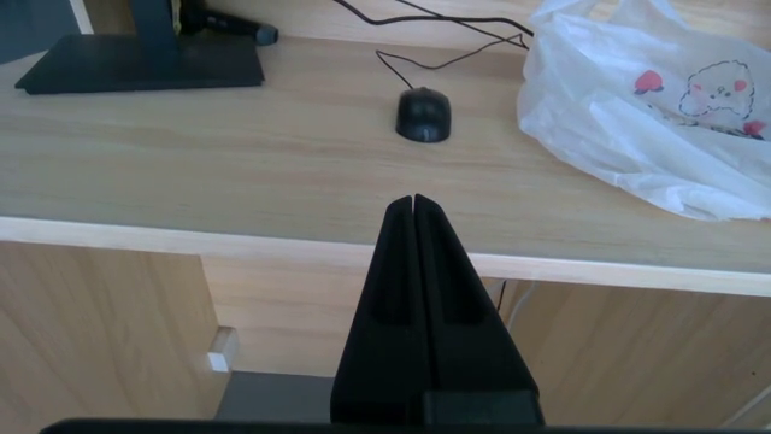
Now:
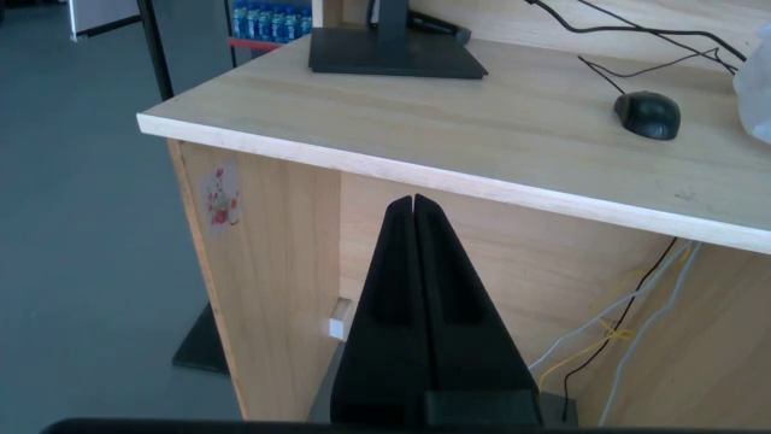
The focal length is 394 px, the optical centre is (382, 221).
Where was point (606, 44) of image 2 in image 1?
[422, 34]
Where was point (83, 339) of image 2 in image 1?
out of view
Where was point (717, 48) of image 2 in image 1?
[520, 34]
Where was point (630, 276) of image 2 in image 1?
hidden
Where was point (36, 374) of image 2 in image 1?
out of view
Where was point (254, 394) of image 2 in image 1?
out of view
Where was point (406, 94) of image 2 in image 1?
[142, 113]
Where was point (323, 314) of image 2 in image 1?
[194, 350]
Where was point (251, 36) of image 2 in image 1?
hidden
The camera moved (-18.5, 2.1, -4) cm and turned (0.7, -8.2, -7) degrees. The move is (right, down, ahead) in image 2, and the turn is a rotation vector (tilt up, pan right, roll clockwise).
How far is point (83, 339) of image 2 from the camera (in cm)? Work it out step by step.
Same point in image 1: out of view, so can't triangulate
Depth ≈ 127.5 cm
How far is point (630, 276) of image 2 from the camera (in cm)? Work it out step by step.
Same point in image 1: hidden, so can't triangulate
Depth ≈ 86.9 cm
